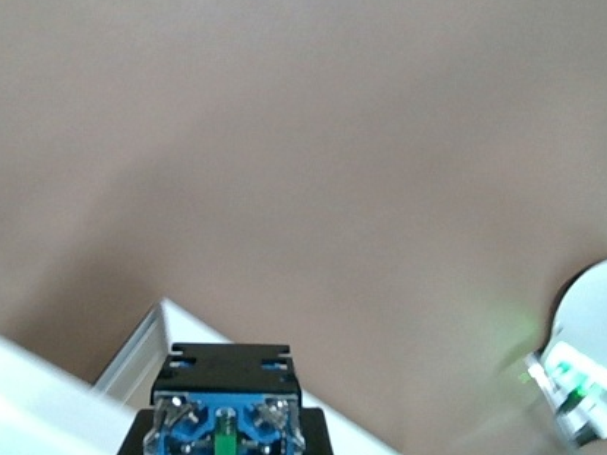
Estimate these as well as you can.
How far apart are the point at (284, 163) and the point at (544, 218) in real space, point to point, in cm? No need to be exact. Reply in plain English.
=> About 30 centimetres, straight-line.
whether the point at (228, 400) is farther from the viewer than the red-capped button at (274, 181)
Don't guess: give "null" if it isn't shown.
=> null
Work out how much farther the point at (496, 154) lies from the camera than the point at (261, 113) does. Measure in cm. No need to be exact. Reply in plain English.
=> 8 centimetres, approximately.
